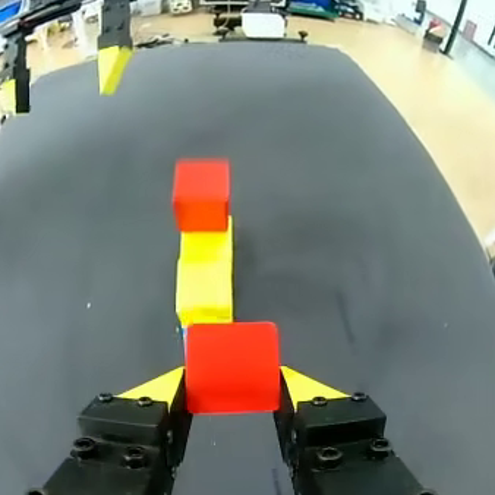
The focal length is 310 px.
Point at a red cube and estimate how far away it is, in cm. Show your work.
Position in the image: (232, 358)
Endpoints: (184, 369), (278, 366)
Apparent size = √((278 − 184)² + (369 − 366)²) = 94 px
Physical size ≈ 2.9 cm
Depth = focal length × physical size ÷ apparent size = 310 × 2.9 ÷ 94 = 9.6 cm
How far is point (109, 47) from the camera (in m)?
0.176
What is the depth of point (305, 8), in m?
2.744
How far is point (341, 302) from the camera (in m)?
0.258
